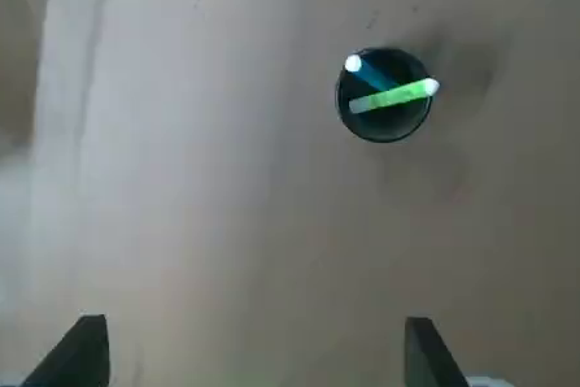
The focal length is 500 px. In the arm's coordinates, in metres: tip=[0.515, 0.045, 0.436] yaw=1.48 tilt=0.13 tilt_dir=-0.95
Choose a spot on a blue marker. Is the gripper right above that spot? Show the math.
Blue marker: at (356, 65)
Going straight down, the gripper lands at: (318, 117)
Gap right in the picture ≈ 0.038 m
Gap up in the picture ≈ 0.064 m
Picture right, in the arm's axes = (cos(yaw), sin(yaw)) = (cos(1.48), sin(1.48)) = (0.091, 0.996)
Picture up, in the arm's axes = (-sin(yaw), cos(yaw)) = (-0.996, 0.091)
Move = gap right × picture right + gap up × picture up = 0.038 × (0.091, 0.996) + 0.064 × (-0.996, 0.091) = (-0.060, 0.044) m
Target = tip + move = (0.515, 0.045) + (-0.060, 0.044) = (0.455, 0.089) m
Distance to move = √((-0.060)² + 0.044²) = 0.074 m
Lined up (within 0.02 m)? 0.074 ≥ 0.02, so no
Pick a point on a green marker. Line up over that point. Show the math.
Green marker: at (419, 90)
Going straight down, the gripper lands at: (318, 117)
Gap right in the picture ≈ 0.096 m
Gap up in the picture ≈ 0.042 m
Picture right, in the arm's axes = (cos(yaw), sin(yaw)) = (cos(1.48), sin(1.48)) = (0.091, 0.996)
Picture up, in the arm's axes = (-sin(yaw), cos(yaw)) = (-0.996, 0.091)
Move = gap right × picture right + gap up × picture up = 0.096 × (0.091, 0.996) + 0.042 × (-0.996, 0.091) = (-0.033, 0.099) m
Target = tip + move = (0.515, 0.045) + (-0.033, 0.099) = (0.482, 0.144) m
Distance to move = √((-0.033)² + 0.099²) = 0.104 m
Lined up before moving (within 0.02 m)? 0.104 ≥ 0.02, so no
